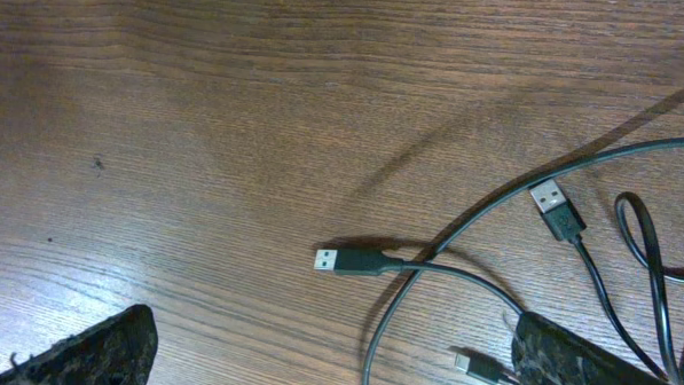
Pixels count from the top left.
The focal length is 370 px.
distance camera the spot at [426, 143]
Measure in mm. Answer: 198 millimetres
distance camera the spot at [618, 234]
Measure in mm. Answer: 180 millimetres
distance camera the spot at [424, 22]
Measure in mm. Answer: 191 millimetres
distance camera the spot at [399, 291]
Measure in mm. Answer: 210 millimetres
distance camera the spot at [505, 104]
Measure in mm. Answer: 186 millimetres
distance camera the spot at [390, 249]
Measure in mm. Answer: 209 millimetres
